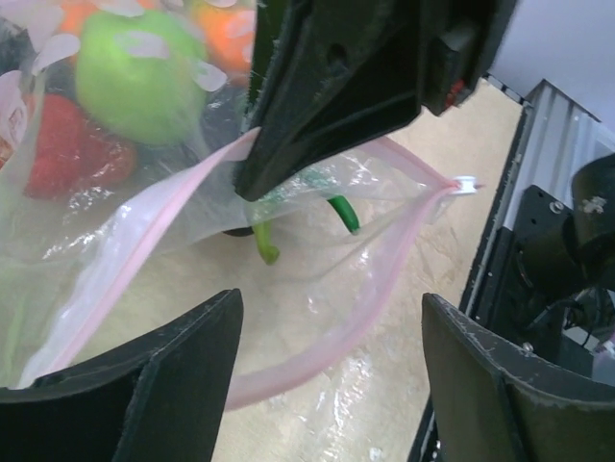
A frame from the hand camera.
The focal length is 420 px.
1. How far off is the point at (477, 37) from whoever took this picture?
118 millimeters
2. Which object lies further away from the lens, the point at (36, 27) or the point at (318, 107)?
the point at (36, 27)
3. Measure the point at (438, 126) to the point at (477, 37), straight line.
339 millimeters
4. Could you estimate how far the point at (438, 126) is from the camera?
439 millimeters
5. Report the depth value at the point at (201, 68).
247 millimeters
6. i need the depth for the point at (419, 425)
296 millimeters
